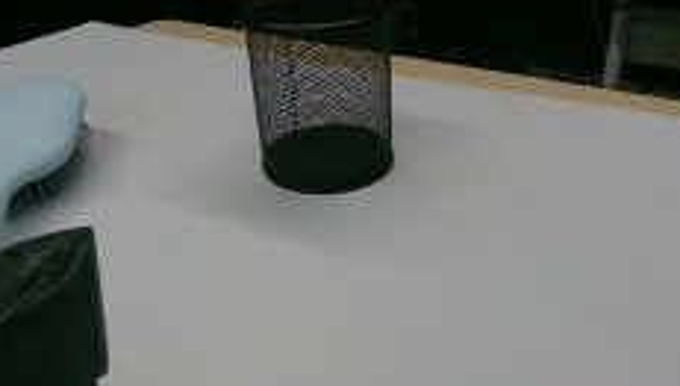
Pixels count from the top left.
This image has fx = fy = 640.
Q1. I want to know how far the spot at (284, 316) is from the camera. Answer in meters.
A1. ~0.285 meters

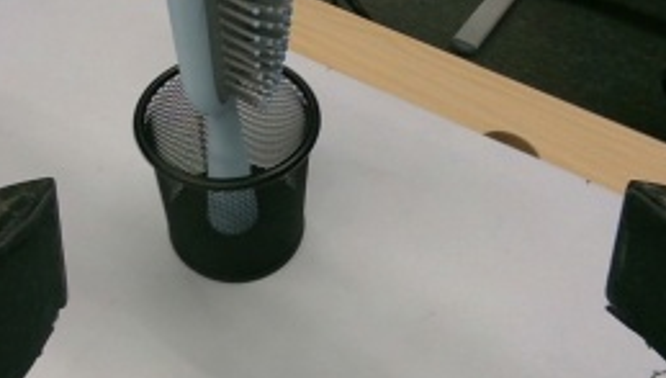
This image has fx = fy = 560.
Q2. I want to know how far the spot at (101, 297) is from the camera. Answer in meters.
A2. ~0.309 meters

